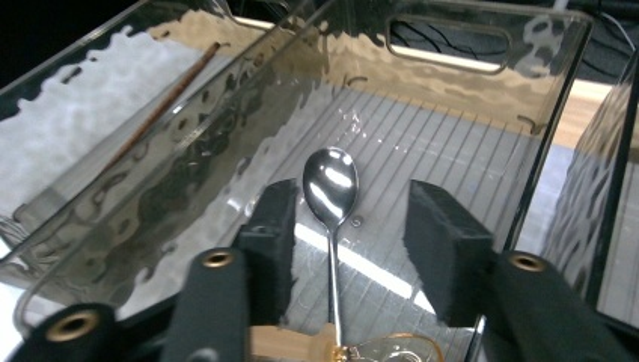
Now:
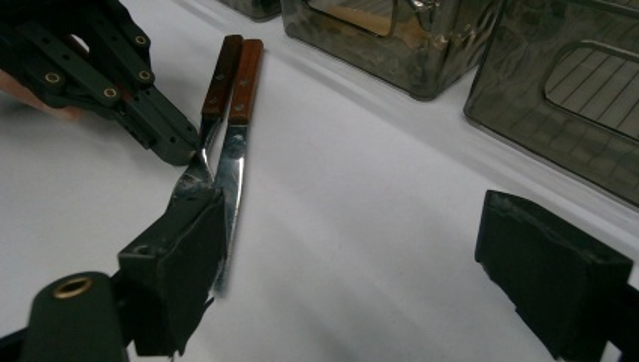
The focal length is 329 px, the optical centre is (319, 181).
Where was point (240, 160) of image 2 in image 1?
out of view
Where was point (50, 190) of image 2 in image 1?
out of view
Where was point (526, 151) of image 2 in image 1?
out of view
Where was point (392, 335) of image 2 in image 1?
out of view
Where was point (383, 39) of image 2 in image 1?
out of view
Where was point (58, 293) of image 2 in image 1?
on the gripper
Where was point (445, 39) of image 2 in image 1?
out of view
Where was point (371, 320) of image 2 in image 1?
out of view
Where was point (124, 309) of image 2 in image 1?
on the gripper
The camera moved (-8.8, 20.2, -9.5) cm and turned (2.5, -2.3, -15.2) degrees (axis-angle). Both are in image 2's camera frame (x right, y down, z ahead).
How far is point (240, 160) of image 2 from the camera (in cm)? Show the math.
Match in image 1: out of view, so can't triangulate
Depth ≈ 18.5 cm
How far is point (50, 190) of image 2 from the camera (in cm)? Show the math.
Match in image 1: out of view, so can't triangulate
Depth ≈ 18.3 cm
